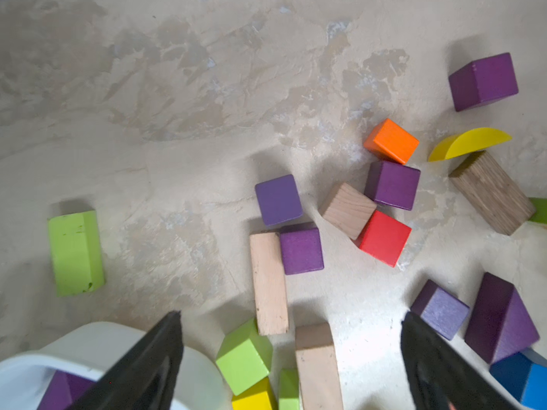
Is the wedge near (500, 317) left or right of the gripper, and by how much in inches?
=> 5.9 to the right
How much farther forward along the approach axis is the wedge near (500, 317) than the fingertips in inches? Digits only.
=> 2.4
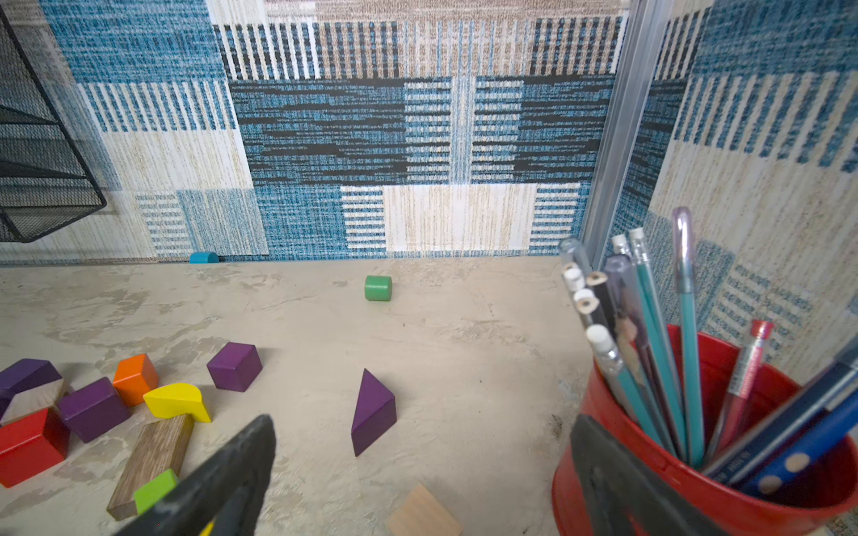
Is the purple triangular wedge near (371, 413) left or right of the gripper, and by how much in inches?
=> 1.6 to the left
How much farther forward along the approach axis is the purple triangular wedge near (371, 413) than the fingertips in inches? Digits only.
=> 3.7
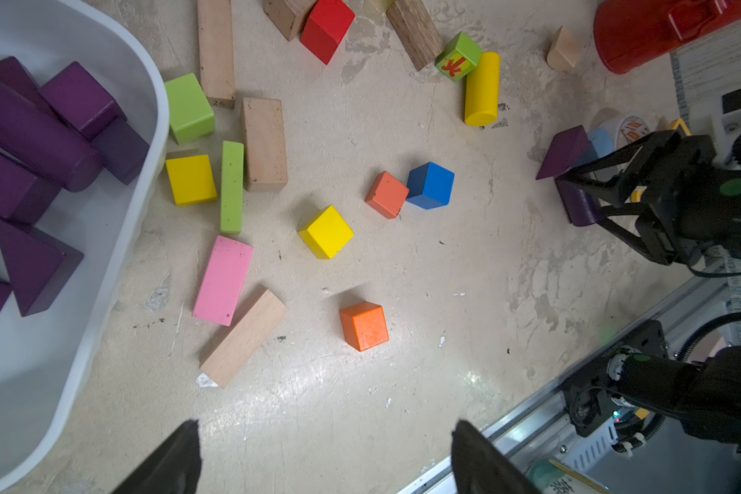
Is the pink block near (221, 280) left or right of the gripper, and by how much in inches?
=> 3.1 to the left
How much farther forward along the approach axis is the storage bin near (158, 118) than the fingertips in inches? Digits only.
=> 4.8
